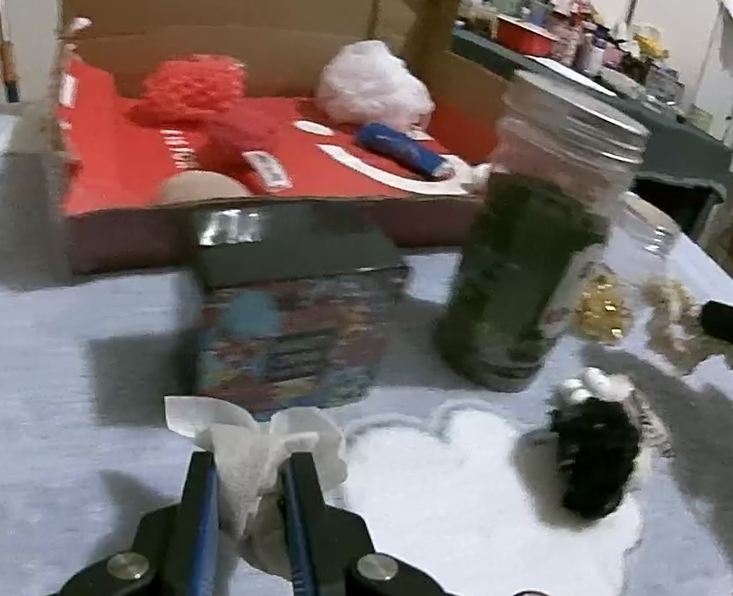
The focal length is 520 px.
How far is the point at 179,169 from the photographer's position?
30.7 cm

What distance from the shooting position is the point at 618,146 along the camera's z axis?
166mm

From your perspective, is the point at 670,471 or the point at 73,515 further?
the point at 670,471

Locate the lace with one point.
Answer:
(681, 325)

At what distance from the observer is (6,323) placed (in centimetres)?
17.7

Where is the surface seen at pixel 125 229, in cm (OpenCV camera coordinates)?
(-10.0, -3.0, 20.1)

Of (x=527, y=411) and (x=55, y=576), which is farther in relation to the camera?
(x=527, y=411)

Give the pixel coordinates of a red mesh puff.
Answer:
[195, 84]

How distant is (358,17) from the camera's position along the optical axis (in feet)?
1.474

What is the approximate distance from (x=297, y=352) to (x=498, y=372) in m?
0.100

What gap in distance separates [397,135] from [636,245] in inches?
8.30

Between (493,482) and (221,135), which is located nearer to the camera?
(493,482)

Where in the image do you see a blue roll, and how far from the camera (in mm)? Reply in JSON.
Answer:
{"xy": [398, 151], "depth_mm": 394}

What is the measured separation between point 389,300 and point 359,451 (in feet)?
0.184

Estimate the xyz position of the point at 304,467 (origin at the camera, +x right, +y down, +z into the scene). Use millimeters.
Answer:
(-13, 38, 111)

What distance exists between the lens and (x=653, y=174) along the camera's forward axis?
129.3cm

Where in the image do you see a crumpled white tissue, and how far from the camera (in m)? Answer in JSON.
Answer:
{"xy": [254, 453], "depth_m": 0.116}

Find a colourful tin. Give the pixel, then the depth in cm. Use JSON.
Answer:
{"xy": [296, 317], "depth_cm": 15.5}

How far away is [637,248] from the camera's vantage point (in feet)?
0.841

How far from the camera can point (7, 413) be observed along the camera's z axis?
14.6 centimetres

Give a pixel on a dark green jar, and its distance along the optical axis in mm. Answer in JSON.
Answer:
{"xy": [537, 257], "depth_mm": 192}

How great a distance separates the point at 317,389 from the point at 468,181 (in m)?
0.276

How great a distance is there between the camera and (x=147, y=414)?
16.7 cm
